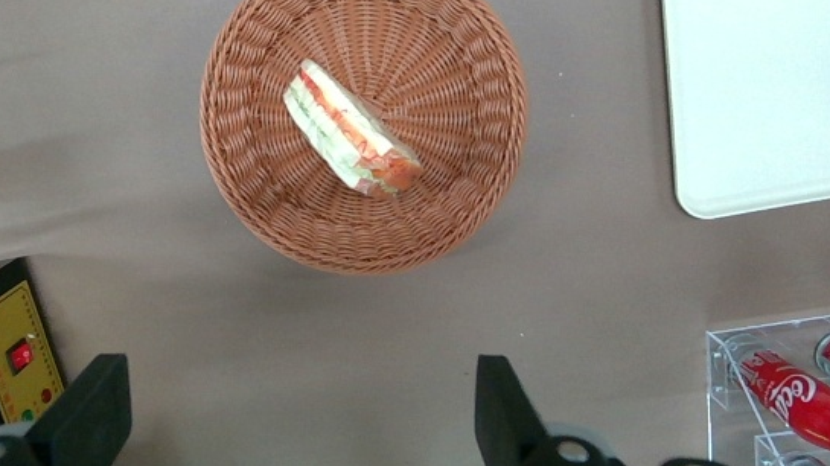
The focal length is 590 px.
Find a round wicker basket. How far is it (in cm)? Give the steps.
Position in the image: (389, 22)
Edges: (201, 111), (526, 111)
Size in the image = 526 − 201 = 325 px
Actual size ≈ 28.9 cm
Depth = focal length × actual size ÷ size in the image = 590 × 28.9 ÷ 325 = 52.5 cm
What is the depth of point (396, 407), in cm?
64.5
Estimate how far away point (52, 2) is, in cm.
56.5
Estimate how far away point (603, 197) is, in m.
0.597
